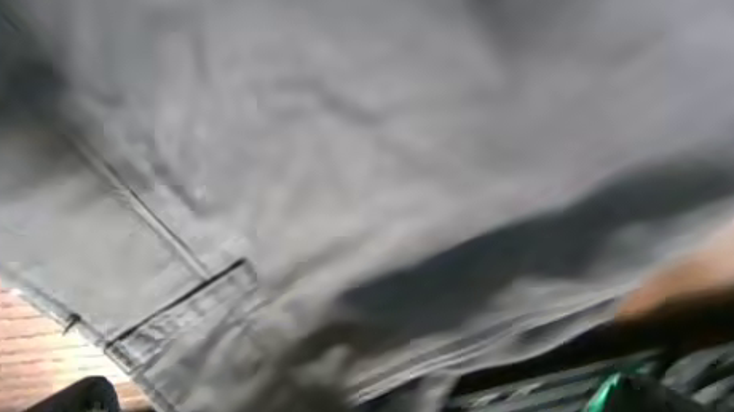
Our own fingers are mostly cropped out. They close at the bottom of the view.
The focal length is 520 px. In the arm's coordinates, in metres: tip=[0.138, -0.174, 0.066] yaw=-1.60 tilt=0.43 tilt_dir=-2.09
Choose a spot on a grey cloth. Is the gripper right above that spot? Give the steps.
Grey cloth: at (327, 138)
Spot straight below the gripper: (259, 177)
Gap right in the image ≈ 0.022 m
Gap up in the image ≈ 0.010 m
Image right, in the arm's axes = (cos(yaw), sin(yaw)) = (cos(-1.60), sin(-1.60)) = (-0.029, -1.000)
Image up, in the arm's axes = (-sin(yaw), cos(yaw)) = (1.000, -0.029)
Move = gap right × image right + gap up × image up = 0.022 × (-0.029, -1.000) + 0.010 × (1.000, -0.029) = (0.009, -0.022) m
Target = tip + move = (0.138, -0.174) + (0.009, -0.022) = (0.147, -0.196) m
Distance to move = √(0.009² + (-0.022)²) = 0.024 m
Lined up (within 0.02 m)? 0.024 ≥ 0.02, so no
